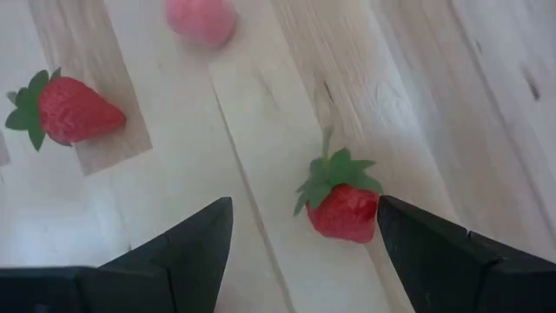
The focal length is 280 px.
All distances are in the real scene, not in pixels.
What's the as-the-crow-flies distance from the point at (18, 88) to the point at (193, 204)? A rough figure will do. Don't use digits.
five inches
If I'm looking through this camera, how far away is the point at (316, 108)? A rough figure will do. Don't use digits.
six inches
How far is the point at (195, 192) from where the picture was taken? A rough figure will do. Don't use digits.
six inches
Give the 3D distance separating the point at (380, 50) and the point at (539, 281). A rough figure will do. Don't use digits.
five inches
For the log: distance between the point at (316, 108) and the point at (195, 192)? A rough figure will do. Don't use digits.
three inches
